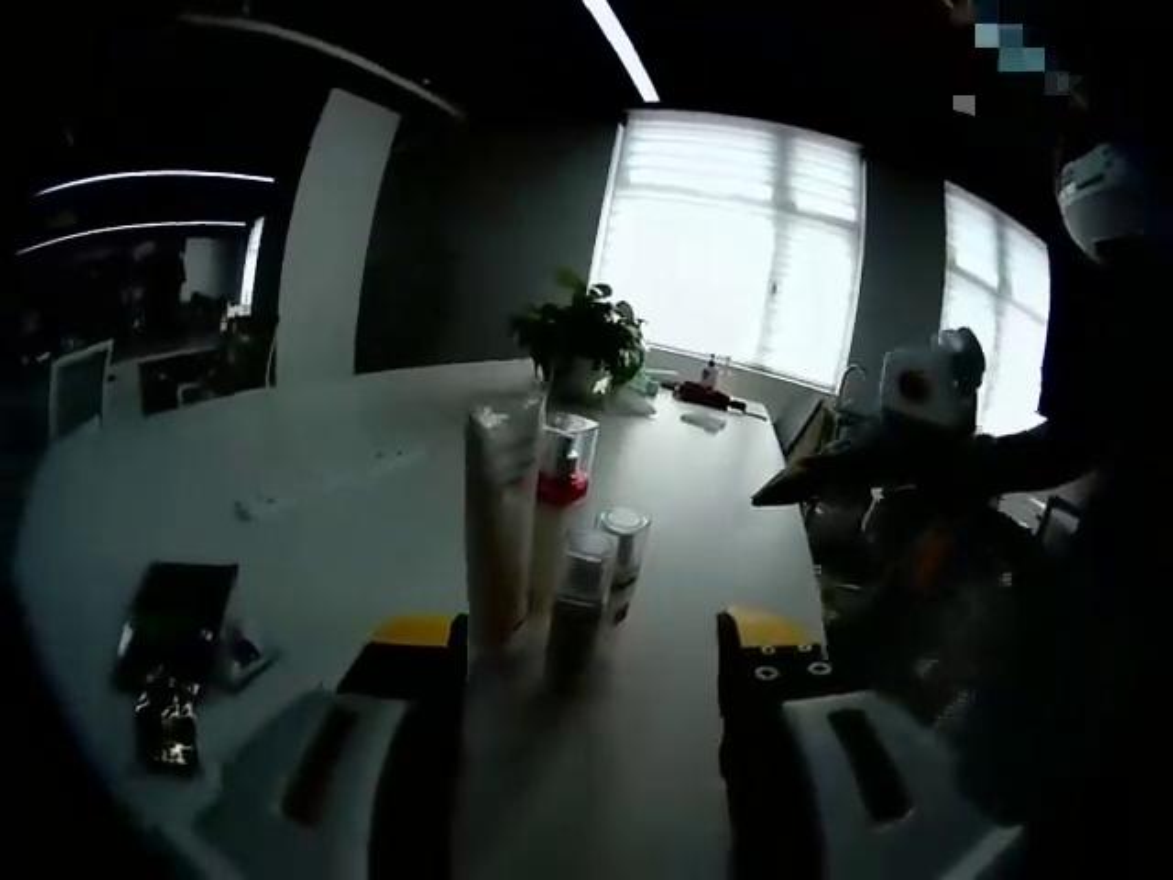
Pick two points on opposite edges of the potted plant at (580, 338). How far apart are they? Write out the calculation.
Real size ≈ 32.5 cm
Opposite edges: (544, 304), (625, 382)
Size in the image = √((625 - 544)² + (382 - 304)²) = 112 px
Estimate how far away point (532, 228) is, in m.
2.53
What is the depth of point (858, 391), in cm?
199.9
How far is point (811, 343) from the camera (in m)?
2.11
